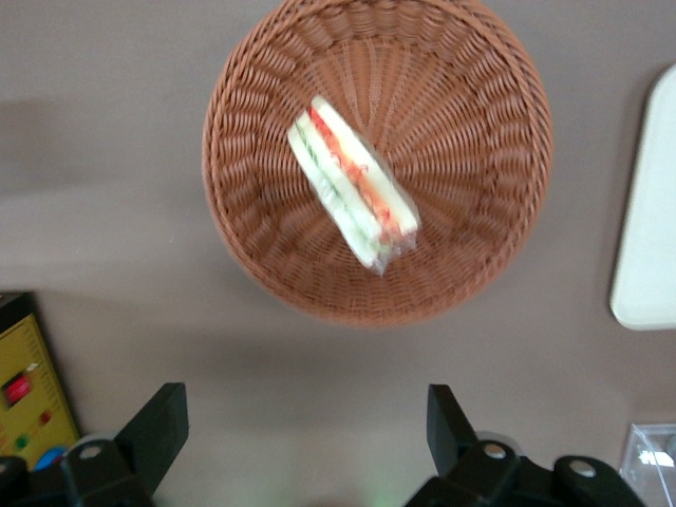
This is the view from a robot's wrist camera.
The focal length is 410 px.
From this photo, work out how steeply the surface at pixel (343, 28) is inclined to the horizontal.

63°.

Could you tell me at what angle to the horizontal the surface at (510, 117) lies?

64°.

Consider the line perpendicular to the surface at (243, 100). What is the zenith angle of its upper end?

60°.

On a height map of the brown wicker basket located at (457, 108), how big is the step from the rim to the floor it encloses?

4.3 centimetres.

